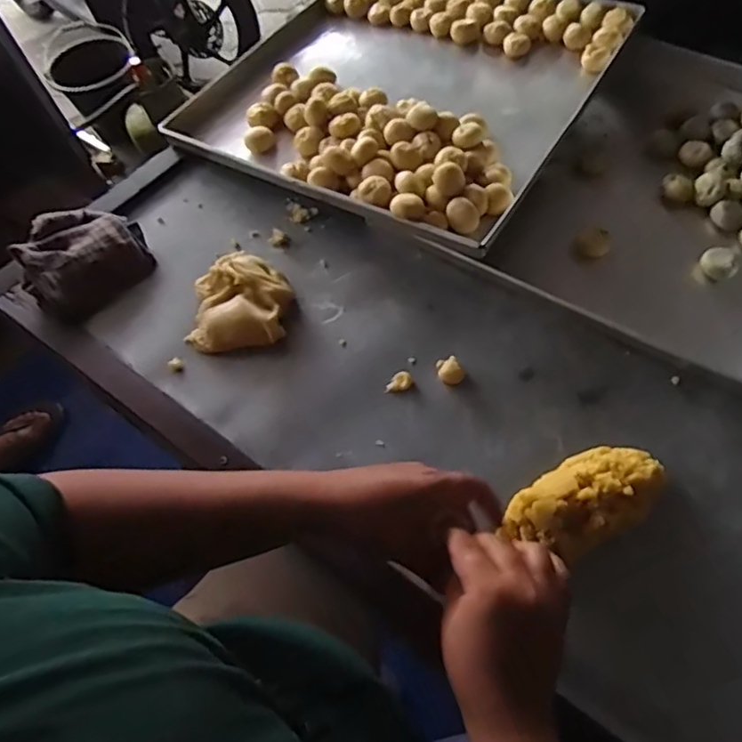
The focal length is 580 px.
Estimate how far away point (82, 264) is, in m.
0.675
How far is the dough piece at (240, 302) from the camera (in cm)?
67.3
